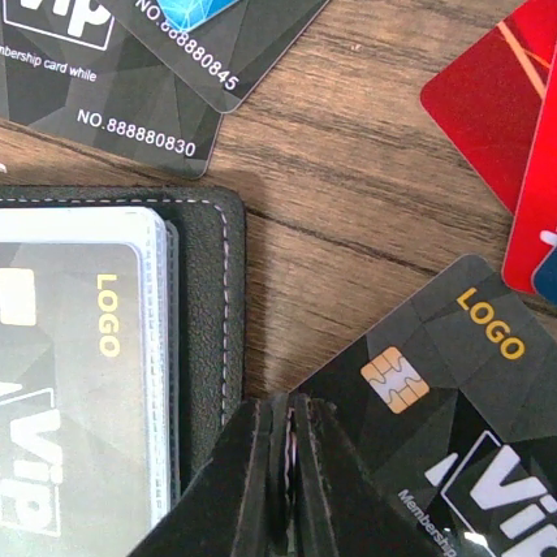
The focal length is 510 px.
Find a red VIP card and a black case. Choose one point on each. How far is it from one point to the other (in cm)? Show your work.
Red VIP card: at (482, 100), depth ≈ 9.0 cm
Black case: at (204, 215), depth ≈ 9.4 cm
Offset across the image ≈ 5.4 cm
Depth offset = 9.4 - 9.0 = 0.4 cm
Straight-line distance = √(offset across the image² + depth offset²) = √(5.4² + 0.4²) = 5.4 cm
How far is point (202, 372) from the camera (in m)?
0.096
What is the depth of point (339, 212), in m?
0.097
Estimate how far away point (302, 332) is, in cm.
10.0
